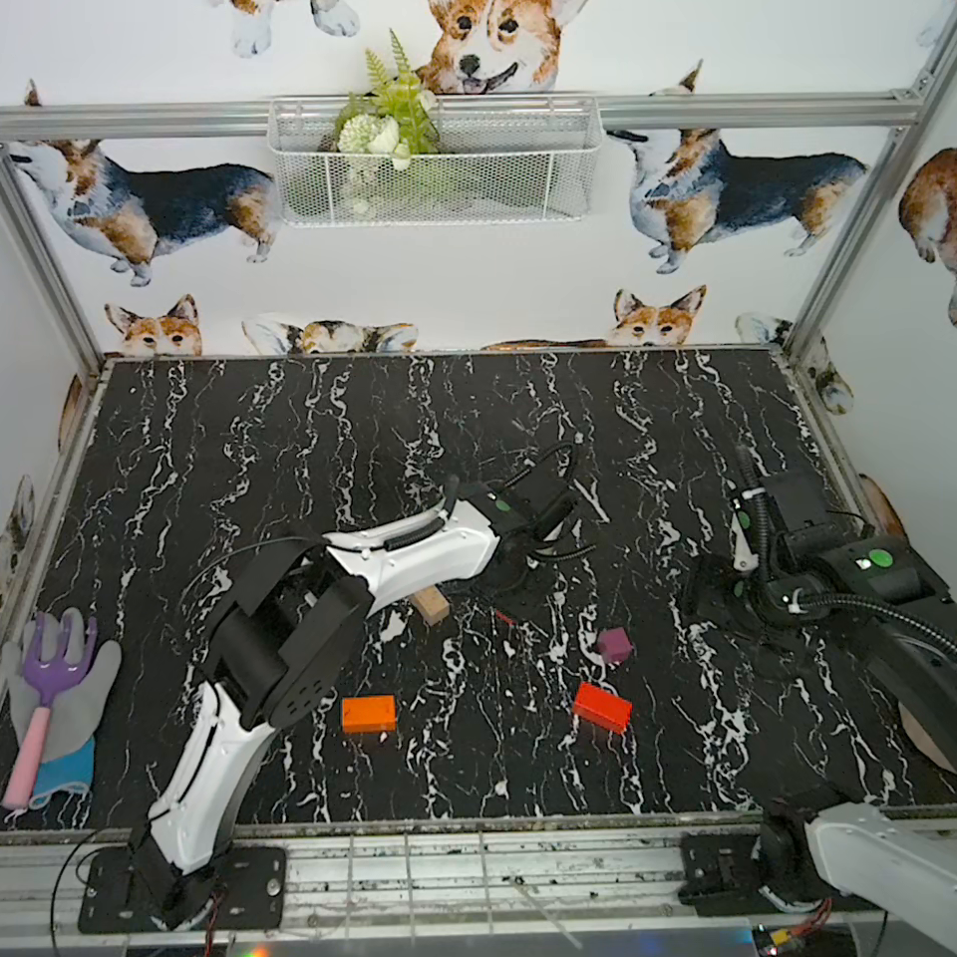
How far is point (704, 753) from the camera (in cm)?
84.0
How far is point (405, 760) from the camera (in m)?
0.835
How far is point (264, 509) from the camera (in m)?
1.049
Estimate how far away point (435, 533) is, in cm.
62.8
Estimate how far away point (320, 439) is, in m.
1.132
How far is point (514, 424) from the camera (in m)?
1.149
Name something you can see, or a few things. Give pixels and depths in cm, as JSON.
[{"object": "orange block", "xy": [362, 715], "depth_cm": 85.1}]
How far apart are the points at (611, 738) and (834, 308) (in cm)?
77.2
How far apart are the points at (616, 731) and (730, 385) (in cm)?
60.7
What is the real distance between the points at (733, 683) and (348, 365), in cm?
72.3
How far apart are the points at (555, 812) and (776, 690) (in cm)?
30.7
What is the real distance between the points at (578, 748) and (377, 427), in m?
0.531
